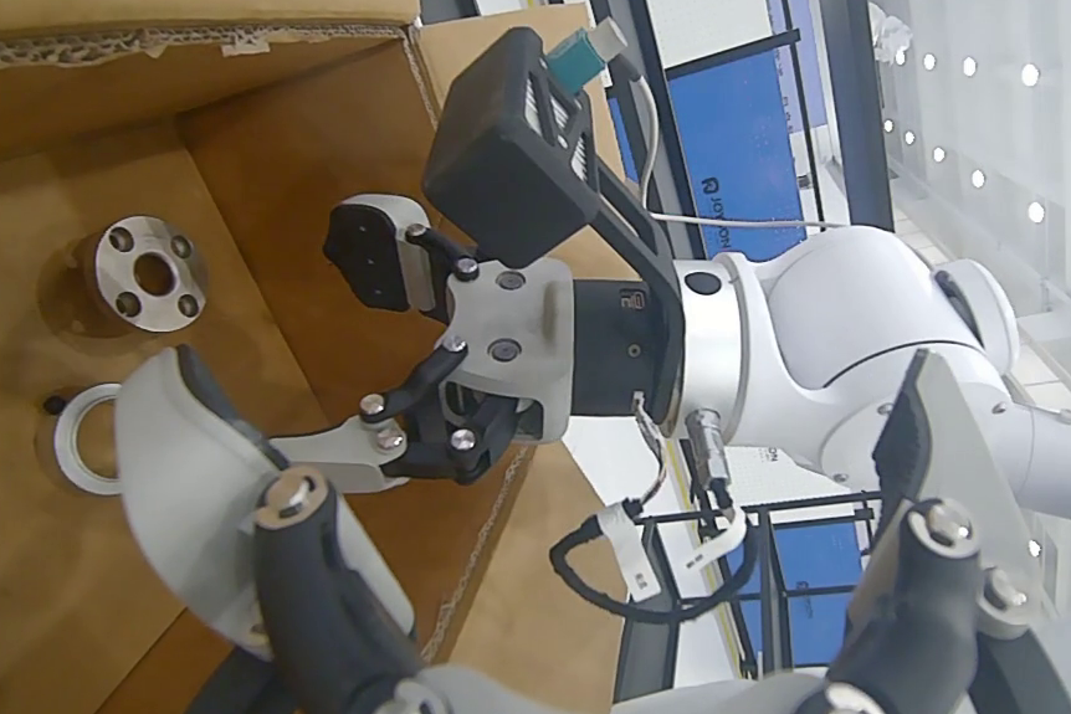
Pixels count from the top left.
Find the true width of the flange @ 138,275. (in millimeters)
I'd say 47 millimeters.
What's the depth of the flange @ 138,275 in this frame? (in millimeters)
Around 271 millimeters.
